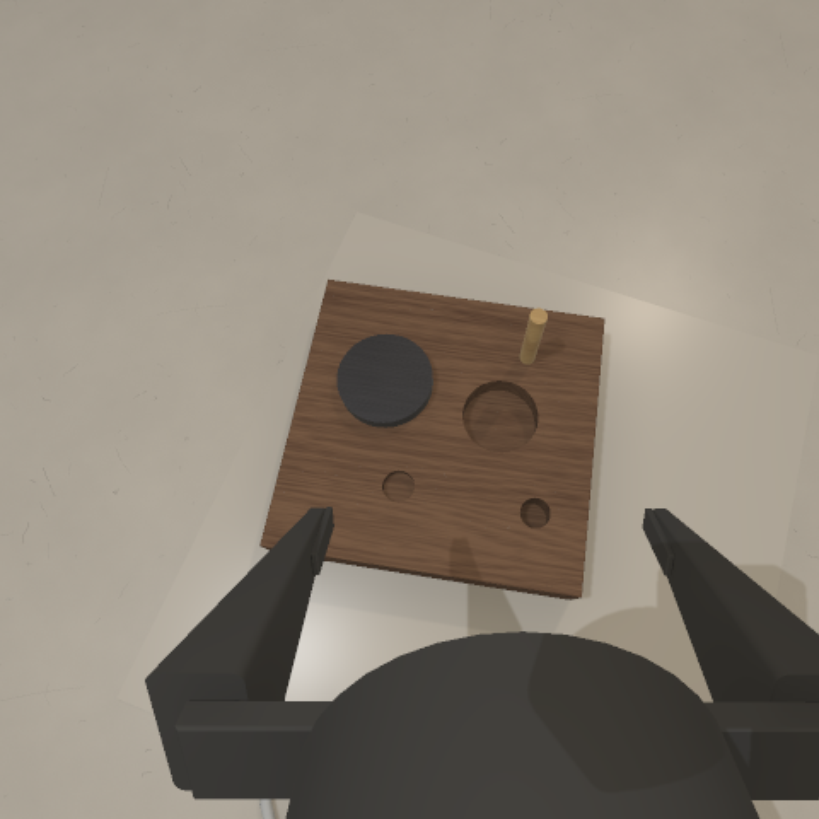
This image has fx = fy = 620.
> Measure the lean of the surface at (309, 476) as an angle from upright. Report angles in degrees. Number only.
90
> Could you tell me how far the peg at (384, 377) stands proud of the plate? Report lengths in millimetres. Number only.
8
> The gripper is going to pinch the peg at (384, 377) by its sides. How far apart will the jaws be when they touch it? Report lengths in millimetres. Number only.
50
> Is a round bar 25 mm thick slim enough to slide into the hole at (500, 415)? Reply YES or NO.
YES.
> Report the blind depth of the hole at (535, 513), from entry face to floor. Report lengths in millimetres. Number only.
16
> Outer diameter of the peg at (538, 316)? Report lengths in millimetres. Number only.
8
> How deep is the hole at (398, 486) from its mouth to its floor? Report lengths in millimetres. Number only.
6
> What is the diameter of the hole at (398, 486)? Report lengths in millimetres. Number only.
16
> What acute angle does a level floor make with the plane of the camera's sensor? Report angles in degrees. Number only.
20
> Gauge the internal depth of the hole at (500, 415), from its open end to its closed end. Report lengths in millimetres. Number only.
14
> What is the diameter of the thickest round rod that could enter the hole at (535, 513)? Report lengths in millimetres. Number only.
15
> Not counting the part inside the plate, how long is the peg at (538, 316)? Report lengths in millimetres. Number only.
47
